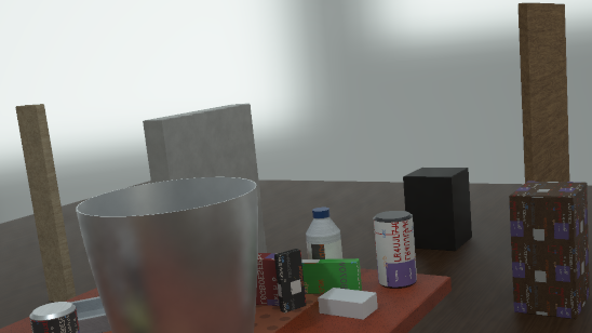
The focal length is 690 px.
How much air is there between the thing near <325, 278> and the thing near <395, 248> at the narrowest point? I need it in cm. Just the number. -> 3.4
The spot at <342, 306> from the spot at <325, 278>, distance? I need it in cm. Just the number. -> 11.0
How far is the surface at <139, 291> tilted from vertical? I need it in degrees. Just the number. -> 8
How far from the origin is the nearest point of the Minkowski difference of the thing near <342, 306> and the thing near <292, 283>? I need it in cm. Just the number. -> 3.6
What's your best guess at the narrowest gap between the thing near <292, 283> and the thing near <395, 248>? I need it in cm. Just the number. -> 14.3
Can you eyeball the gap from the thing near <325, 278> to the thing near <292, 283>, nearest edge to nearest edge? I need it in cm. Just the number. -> 4.7
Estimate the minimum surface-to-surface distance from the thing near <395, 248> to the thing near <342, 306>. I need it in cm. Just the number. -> 8.6
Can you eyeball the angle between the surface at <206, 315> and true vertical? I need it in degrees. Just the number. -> 9
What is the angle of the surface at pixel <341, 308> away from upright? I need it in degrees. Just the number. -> 0
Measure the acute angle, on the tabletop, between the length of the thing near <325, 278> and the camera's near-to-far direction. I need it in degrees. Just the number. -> 74
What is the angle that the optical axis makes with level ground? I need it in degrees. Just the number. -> 9
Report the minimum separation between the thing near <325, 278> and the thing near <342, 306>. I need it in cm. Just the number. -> 3.9
